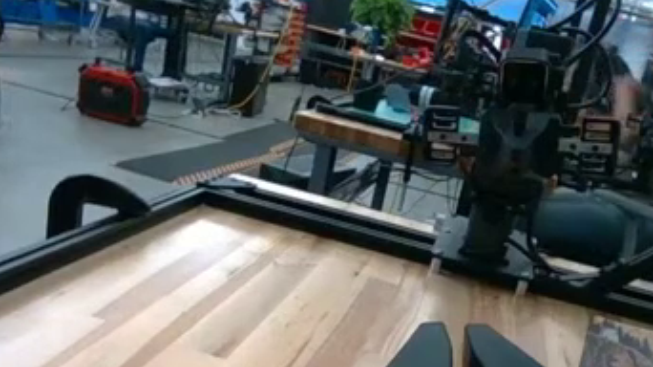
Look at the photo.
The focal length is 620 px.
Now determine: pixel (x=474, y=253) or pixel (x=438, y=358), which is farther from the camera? Pixel (x=474, y=253)
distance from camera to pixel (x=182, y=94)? Approximately 221.3 inches
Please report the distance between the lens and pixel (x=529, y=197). Approximately 27.5 inches
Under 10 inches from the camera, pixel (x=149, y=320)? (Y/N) N
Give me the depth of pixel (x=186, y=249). Approximately 26.3 inches
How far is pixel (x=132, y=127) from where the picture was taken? Approximately 190.8 inches
